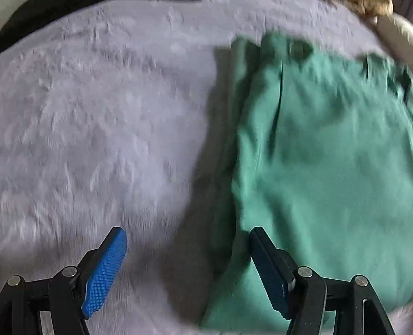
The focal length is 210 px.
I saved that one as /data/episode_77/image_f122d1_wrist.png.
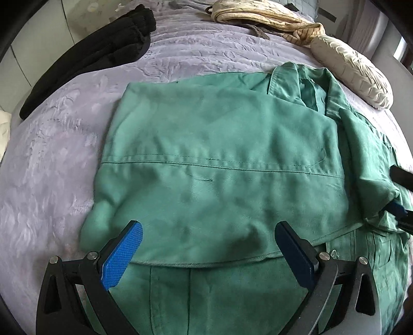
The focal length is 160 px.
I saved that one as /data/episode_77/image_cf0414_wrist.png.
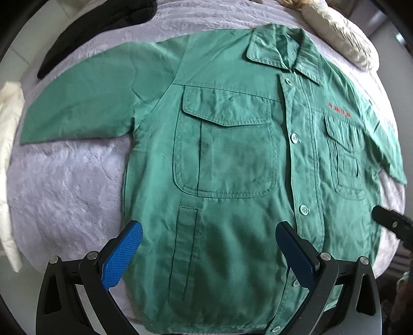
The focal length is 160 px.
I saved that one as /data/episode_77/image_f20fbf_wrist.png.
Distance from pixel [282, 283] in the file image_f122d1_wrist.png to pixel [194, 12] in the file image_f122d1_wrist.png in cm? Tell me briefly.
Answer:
Somewhere around 35.6 cm.
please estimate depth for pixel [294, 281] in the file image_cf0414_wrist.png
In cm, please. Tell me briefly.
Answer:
12.7 cm from the camera.
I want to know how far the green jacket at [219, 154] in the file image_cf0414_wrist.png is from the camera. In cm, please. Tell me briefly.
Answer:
19.3 cm or so.
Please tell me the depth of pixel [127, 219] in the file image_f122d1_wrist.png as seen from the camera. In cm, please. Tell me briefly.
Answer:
About 15.2 cm.
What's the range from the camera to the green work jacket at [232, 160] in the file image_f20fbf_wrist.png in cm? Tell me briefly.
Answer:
Close to 21.9 cm.
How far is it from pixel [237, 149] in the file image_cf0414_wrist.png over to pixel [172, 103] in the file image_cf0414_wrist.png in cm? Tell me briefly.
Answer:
Around 12.4 cm, point to point.
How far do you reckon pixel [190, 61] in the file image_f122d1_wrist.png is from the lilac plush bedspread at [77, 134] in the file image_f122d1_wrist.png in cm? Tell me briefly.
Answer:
approx 15.0 cm
